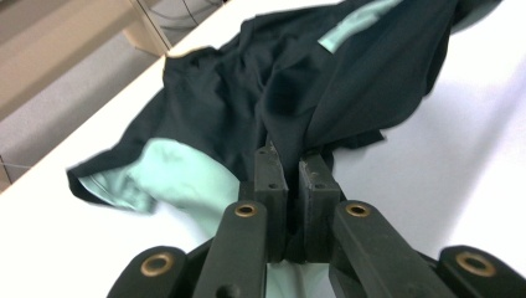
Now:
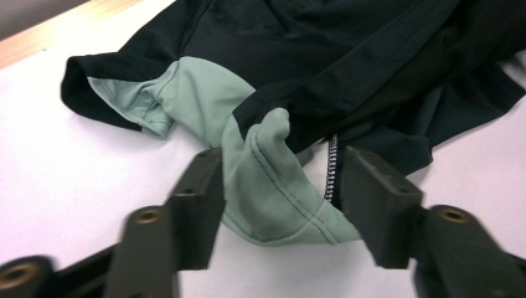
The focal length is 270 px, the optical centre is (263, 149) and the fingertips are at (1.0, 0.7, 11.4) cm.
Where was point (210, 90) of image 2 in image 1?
[174, 161]
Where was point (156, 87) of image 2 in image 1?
[133, 170]
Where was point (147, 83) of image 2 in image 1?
[127, 168]
